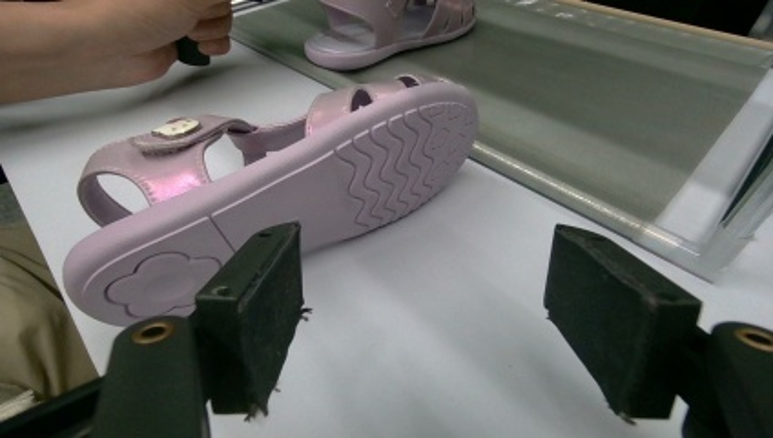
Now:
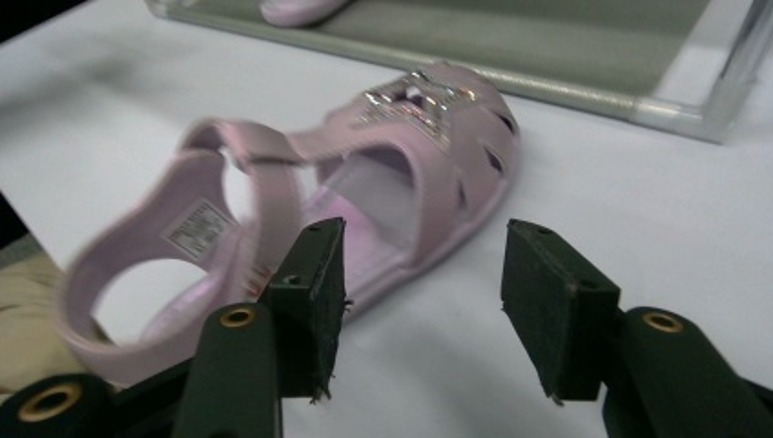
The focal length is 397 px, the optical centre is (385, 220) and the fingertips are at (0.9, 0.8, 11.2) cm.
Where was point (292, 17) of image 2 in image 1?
[332, 59]
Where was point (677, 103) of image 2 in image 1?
[679, 236]
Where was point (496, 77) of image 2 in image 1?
[517, 168]
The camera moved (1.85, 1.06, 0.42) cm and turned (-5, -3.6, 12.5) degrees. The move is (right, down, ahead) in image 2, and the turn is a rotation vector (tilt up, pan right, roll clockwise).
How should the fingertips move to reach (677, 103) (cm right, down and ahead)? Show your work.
In image 1: (679, 236)
Lens distortion: small
With the camera's turn undone = (679, 236) rotated by (5, 3.6, -12.5) degrees = (714, 131)
Shift in x = 714 - 677 = 37 px
Pixels from centre = 714 - 385 = 329 px
Depth = (focal length * move right - pixels from centre * move ahead) / shift = (397 * 1.85 - 329 * 0.42) / 37 = (734.45 - 138.18) / 37 = 596.27 / 37 = 16.1 cm
Right of the camera: about 12.0 cm
Down from the camera: about -4.8 cm
Offset = (right, down, depth) - fingertips = (12.0, -4.8, 16.1) - (0.9, 0.8, 11.2) = (11.1, -5.6, 4.9) cm
Would closing now pinch that exact spot? no
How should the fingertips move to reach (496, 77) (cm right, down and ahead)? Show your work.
In image 1: (517, 168)
Lens distortion: small
With the camera's turn undone = (517, 168) rotated by (5, 3.6, -12.5) degrees = (529, 99)
Shift in x = 529 - 496 = 33 px
Pixels from centre = 529 - 385 = 144 px
Depth = (focal length * move right - pixels from centre * move ahead) / shift = (397 * 1.85 - 144 * 0.42) / 33 = (734.45 - 60.48) / 33 = 673.97 / 33 = 20.4 cm
Right of the camera = (x - centre x) * depth / focal length = (496 - 385) * 20.4 / 397 = 5.7 cm
Down from the camera = (y - centre y) * depth / focal length = (77 - 220) * 20.4 / 397 = -7.3 cm
Offset = (right, down, depth) - fingertips = (5.7, -7.3, 20.4) - (0.9, 0.8, 11.2) = (4.8, -8.1, 9.2) cm
Would closing now pinch that exact spot? no
